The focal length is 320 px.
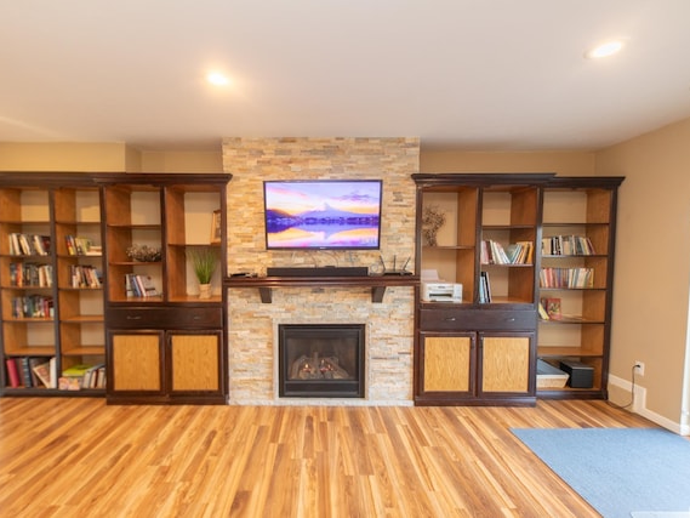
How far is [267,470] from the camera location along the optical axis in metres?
2.19

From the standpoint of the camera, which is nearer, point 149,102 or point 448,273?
point 149,102

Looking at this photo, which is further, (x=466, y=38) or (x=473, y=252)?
(x=473, y=252)

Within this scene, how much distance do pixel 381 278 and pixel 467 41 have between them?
1.86m

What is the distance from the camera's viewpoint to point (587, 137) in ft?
10.6

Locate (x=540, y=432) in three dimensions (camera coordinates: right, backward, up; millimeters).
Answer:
(1651, -2795, -1475)

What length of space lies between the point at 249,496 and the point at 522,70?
10.2 feet

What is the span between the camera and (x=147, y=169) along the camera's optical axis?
3.45 m

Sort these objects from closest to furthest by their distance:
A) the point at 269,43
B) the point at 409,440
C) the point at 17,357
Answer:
1. the point at 269,43
2. the point at 409,440
3. the point at 17,357

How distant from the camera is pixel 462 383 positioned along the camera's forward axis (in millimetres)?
3197

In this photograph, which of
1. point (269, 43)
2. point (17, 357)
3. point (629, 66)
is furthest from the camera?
point (17, 357)

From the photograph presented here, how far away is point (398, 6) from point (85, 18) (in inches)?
57.0

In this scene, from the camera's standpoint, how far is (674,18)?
5.10 ft

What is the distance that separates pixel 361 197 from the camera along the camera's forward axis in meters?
3.05

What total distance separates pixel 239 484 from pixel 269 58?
264 cm

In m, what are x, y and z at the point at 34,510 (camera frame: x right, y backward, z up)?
(-1.84, -1.79, -1.48)

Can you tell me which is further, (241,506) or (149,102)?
(149,102)

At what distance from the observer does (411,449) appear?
2484 mm

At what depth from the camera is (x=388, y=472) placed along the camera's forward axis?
2211 millimetres

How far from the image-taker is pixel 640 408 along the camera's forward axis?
310 centimetres

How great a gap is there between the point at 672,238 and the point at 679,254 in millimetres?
147

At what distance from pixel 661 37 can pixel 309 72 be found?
5.98ft

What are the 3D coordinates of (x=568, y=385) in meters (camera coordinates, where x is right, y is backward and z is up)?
(2.34, -3.48, -1.33)
